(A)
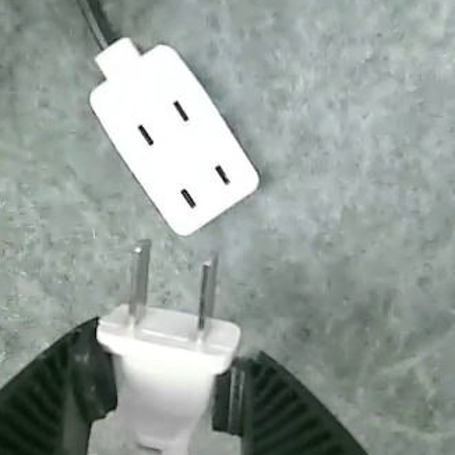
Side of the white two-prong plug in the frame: left.
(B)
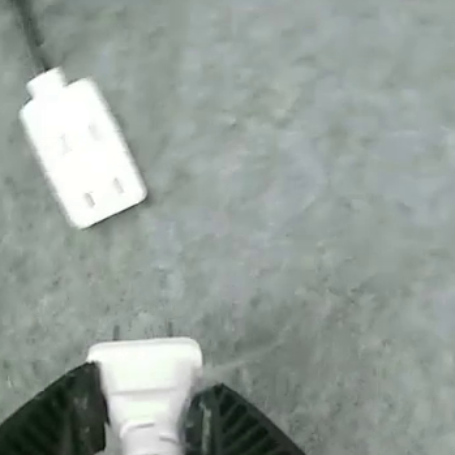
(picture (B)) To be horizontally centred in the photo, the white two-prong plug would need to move right.
